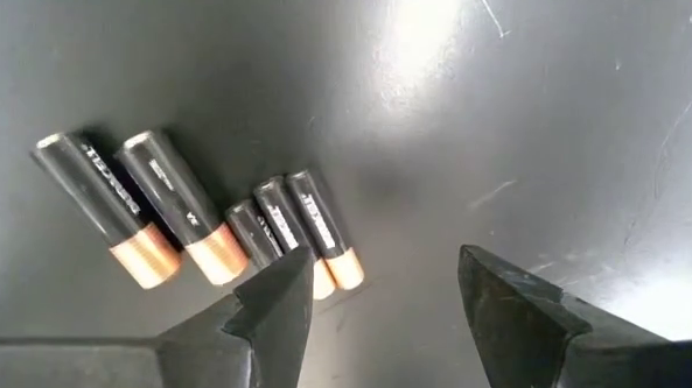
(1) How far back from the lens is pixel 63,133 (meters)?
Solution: 0.104 meters.
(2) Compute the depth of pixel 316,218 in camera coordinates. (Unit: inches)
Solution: 4.8 inches.
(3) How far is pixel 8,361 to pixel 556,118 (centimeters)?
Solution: 15.0 centimeters.
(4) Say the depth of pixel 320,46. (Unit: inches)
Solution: 4.5 inches.
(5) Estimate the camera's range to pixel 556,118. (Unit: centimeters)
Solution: 13.3 centimeters.
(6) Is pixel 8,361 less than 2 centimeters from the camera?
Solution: Nope.
